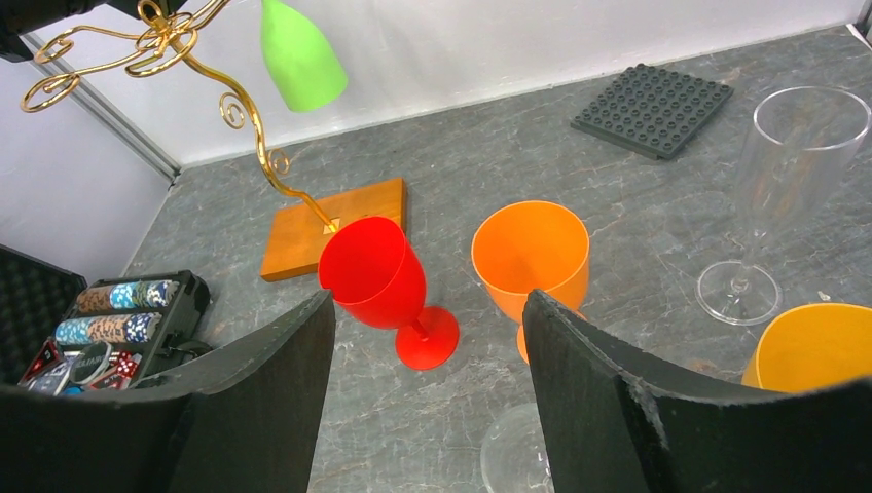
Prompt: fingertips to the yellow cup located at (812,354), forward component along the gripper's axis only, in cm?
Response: 3.2

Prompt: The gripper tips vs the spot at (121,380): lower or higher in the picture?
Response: higher

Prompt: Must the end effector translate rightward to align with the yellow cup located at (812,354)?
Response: yes

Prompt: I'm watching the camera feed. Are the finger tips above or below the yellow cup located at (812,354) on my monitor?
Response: above

